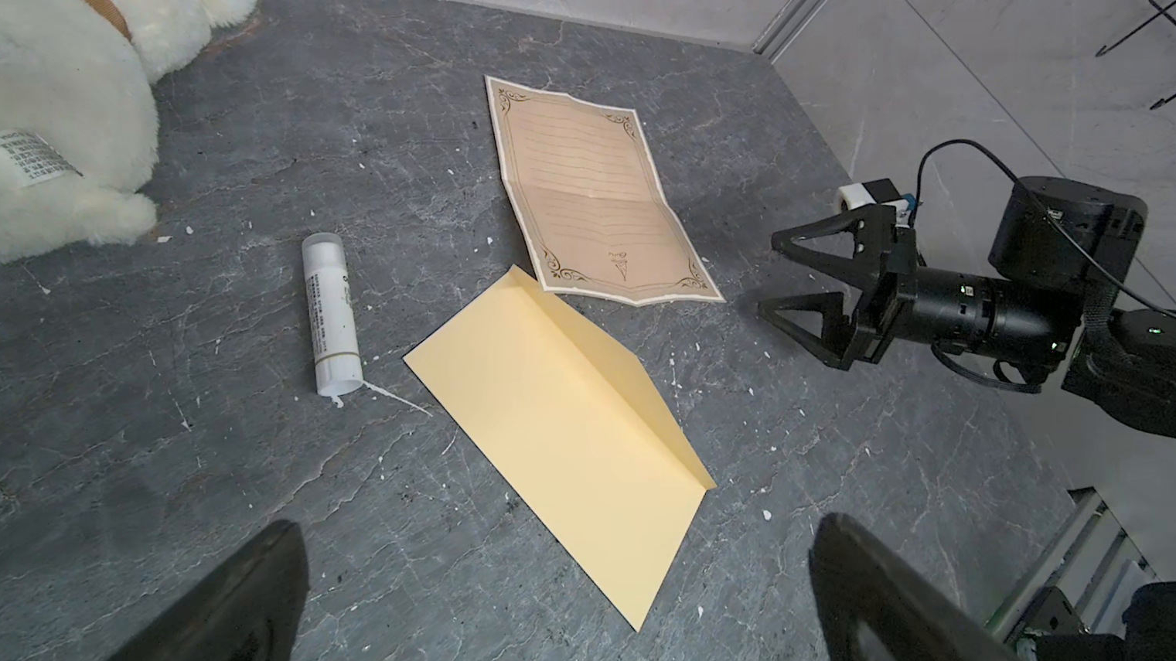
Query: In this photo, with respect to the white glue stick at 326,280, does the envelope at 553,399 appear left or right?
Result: right
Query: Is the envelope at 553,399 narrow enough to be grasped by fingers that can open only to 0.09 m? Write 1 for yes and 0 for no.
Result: 0
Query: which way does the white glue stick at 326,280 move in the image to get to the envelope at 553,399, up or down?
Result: down
